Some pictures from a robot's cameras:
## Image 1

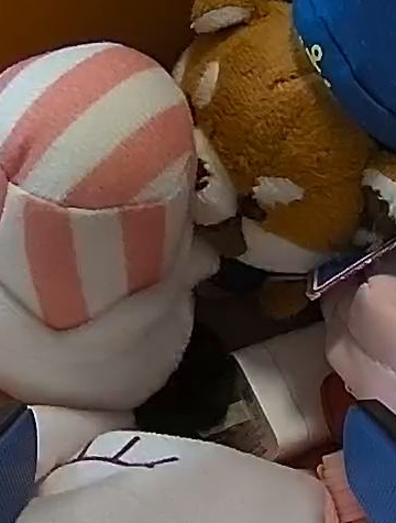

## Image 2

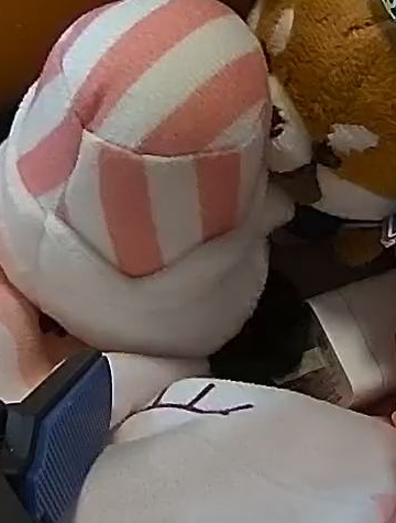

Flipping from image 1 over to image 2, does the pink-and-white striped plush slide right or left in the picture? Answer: right
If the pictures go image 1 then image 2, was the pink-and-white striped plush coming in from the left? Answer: yes
